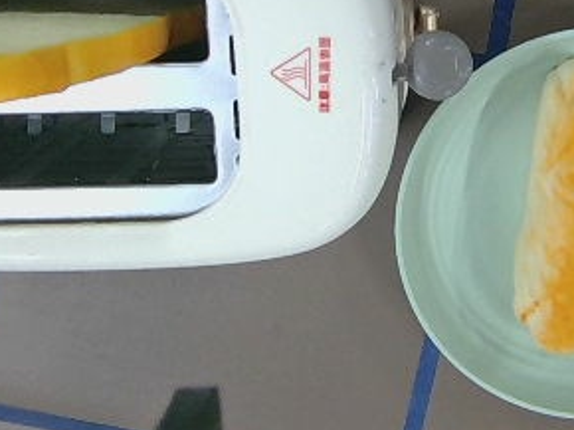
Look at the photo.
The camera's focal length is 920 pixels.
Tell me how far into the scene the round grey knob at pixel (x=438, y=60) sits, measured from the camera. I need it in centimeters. 31 cm
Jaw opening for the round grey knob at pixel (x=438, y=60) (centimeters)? 2 cm
